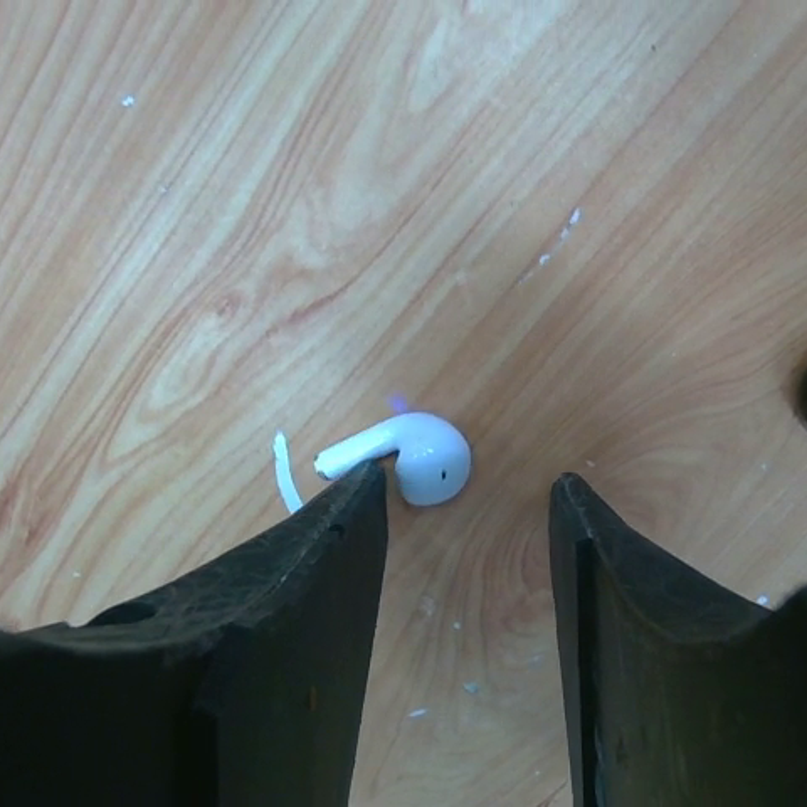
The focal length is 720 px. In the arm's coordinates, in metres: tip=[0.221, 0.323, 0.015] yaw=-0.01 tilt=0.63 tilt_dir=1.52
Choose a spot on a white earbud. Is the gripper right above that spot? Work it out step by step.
White earbud: at (414, 436)
Spot straight below the gripper: (465, 483)
Error right in the picture ≈ -0.010 m
Error up in the picture ≈ 0.011 m
Picture right, in the arm's axes = (cos(yaw), sin(yaw)) = (cos(-0.01), sin(-0.01)) = (1.000, -0.010)
Picture up, in the arm's axes = (-sin(yaw), cos(yaw)) = (0.010, 1.000)
Move = error right · picture right + error up · picture up = -0.010 · (1.000, -0.010) + 0.011 · (0.010, 1.000) = (-0.010, 0.011) m
New position = tip + move = (0.221, 0.323) + (-0.010, 0.011) = (0.211, 0.334) m
Length of the move = √((-0.010)² + 0.011²) = 0.015 m
Lined up (within 0.02 m)? 0.015 < 0.02, so yes
